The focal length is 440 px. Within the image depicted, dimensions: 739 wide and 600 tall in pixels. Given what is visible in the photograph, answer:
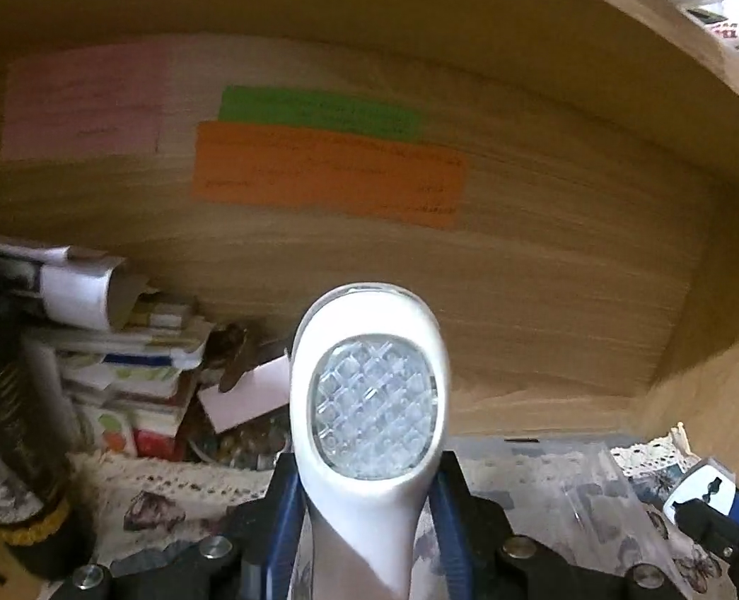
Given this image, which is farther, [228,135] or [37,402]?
[228,135]

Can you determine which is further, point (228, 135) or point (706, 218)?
point (706, 218)

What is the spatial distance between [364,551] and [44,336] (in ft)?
0.711

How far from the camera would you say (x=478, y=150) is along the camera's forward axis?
1.058ft

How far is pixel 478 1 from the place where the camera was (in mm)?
128

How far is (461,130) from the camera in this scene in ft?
1.029

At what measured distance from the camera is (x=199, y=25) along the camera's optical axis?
0.224 m

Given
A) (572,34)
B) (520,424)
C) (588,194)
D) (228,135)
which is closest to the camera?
(572,34)

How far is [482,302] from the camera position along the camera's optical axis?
0.382 meters

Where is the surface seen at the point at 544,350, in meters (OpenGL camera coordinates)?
(0.180, -0.049, -0.417)

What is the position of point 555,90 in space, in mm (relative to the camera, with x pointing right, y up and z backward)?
(132, 155, -267)

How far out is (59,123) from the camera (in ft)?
0.825

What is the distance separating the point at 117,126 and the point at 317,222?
176mm

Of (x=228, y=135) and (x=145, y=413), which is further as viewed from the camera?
(x=228, y=135)

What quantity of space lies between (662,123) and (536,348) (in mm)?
256

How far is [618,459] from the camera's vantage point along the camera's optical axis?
1.279 feet

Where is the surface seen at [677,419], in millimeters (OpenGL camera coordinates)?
(365, -128, -401)

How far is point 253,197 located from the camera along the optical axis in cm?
31.3

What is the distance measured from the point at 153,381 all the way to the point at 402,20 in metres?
0.239

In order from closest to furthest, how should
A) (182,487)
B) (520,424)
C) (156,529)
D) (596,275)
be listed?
(156,529) → (182,487) → (596,275) → (520,424)

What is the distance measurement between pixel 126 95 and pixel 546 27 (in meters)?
0.277

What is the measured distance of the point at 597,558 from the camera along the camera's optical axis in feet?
0.928

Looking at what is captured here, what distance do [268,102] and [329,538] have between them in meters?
0.282
